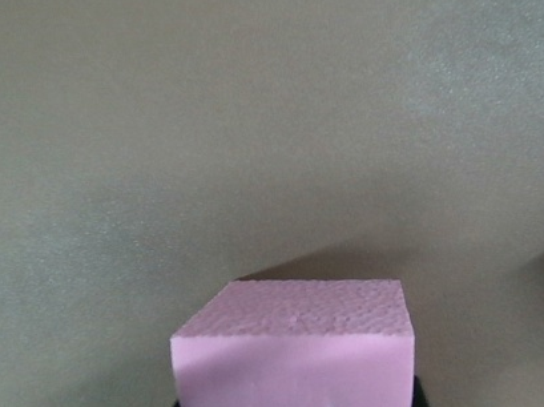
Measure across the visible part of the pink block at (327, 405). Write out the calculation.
Real size ≈ 5.6 cm
Opposite edges: (181, 405), (410, 405)
Size in the image = 410 - 181 = 229 px
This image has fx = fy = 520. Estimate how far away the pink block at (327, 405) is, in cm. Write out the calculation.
Depth = focal length * real size / size in the image = 520 * 5.6 / 229 = 12.7 cm
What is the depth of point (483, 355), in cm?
18.0
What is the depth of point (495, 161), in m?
0.173
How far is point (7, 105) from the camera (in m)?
0.180
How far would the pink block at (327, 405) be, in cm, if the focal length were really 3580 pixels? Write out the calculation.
Depth = focal length * real size / size in the image = 3580 * 5.6 / 229 = 87.5 cm
